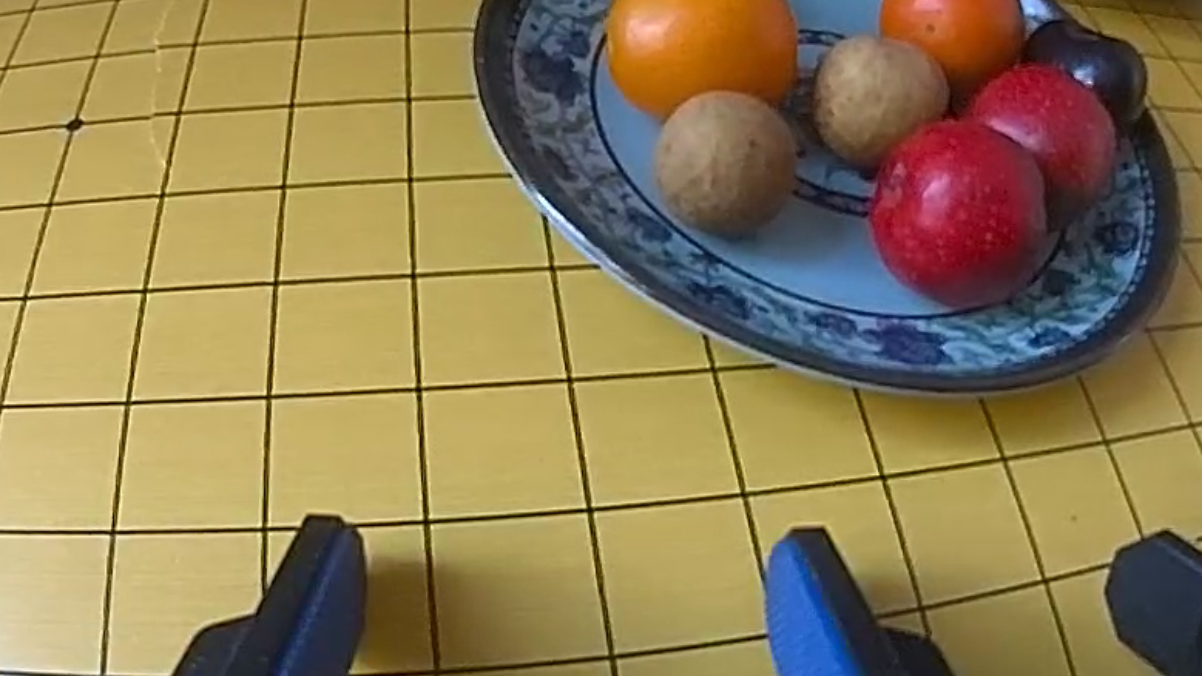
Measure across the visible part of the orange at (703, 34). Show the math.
Actual size ≈ 3.4 cm
Opposite edges: (606, 47), (793, 22)
Size in pixels = √((793 - 606)² + (47 - 22)²) = 189 px
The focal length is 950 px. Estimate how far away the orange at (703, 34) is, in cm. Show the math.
Depth = focal length · actual size / size in pixels = 950 · 3.4 / 189 = 17.1 cm
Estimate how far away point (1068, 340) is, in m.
0.148
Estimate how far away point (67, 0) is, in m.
0.203
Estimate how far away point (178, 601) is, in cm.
12.2
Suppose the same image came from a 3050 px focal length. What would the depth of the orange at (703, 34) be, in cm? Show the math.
Depth = focal length · actual size / size in pixels = 3050 · 3.4 / 189 = 54.9 cm
